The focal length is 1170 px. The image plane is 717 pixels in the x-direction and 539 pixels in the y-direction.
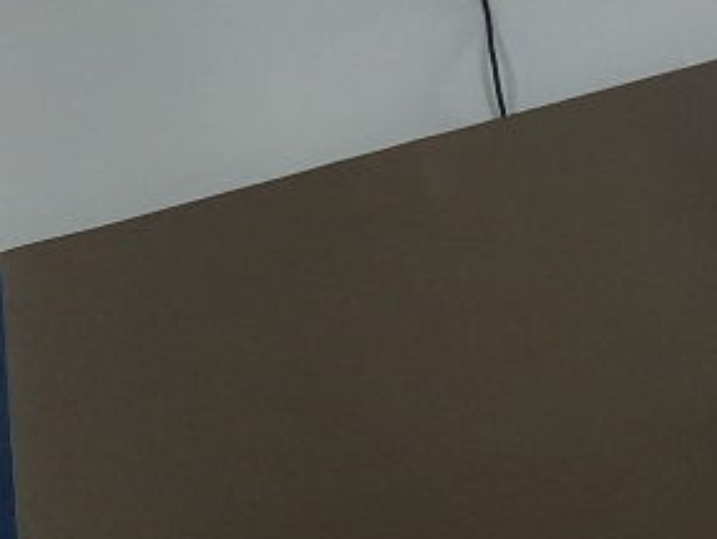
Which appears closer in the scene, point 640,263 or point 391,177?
point 640,263

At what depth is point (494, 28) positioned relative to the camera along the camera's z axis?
716 mm

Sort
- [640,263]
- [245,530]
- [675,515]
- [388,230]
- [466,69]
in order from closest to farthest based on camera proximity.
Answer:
[675,515] < [245,530] < [640,263] < [388,230] < [466,69]

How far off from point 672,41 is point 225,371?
0.34m

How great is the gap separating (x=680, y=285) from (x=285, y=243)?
175 millimetres

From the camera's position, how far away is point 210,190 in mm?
699

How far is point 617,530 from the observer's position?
1.421 feet

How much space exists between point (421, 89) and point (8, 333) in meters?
0.29

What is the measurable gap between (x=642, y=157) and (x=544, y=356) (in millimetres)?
107

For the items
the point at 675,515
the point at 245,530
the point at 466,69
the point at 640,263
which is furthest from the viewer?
the point at 466,69

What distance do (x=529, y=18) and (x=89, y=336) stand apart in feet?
1.12

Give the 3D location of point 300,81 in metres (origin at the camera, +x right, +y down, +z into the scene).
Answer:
(-0.035, -0.113, 0.726)

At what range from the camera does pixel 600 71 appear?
68.2 centimetres

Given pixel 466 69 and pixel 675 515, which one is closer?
pixel 675 515

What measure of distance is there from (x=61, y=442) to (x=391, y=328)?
149 millimetres

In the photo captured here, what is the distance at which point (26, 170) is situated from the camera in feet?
2.41

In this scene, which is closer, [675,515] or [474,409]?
[675,515]

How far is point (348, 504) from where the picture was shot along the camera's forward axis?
46.0cm

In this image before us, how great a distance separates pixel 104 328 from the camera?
527 millimetres

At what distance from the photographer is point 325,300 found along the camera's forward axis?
0.51 metres

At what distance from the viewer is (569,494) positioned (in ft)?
1.46

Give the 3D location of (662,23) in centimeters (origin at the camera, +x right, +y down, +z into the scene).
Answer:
(17.7, -14.2, 69.1)

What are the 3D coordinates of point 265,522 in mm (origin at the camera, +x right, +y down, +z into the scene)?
(-37, 101, 463)
